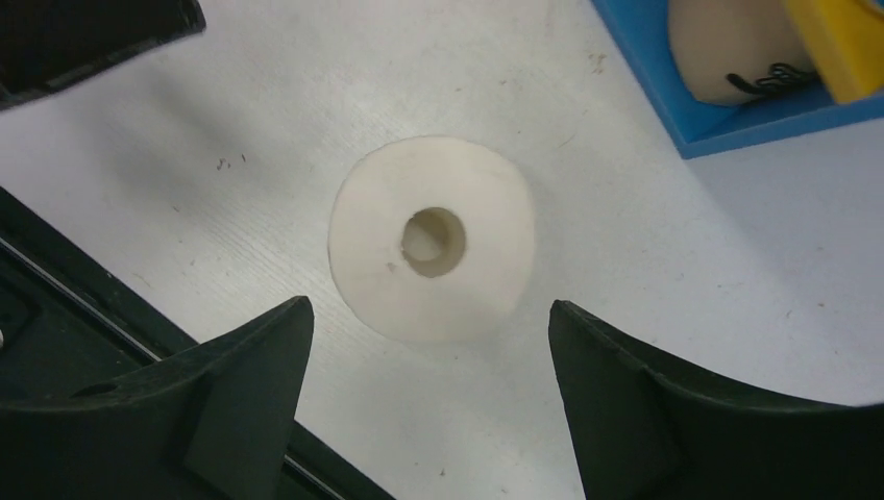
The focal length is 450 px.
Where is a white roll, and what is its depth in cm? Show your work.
Location: (431, 229)
Opposite edges: (328, 239), (534, 239)
Size in pixels = 534 - 328 = 206 px
Physical size ≈ 10.6 cm
Depth = focal length · physical size / size in pixels = 450 · 10.6 / 206 = 23.2 cm
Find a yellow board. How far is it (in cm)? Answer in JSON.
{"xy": [839, 25], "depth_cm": 20.3}
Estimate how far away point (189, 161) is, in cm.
31.7
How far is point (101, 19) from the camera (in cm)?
14.9
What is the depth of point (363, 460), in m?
0.339
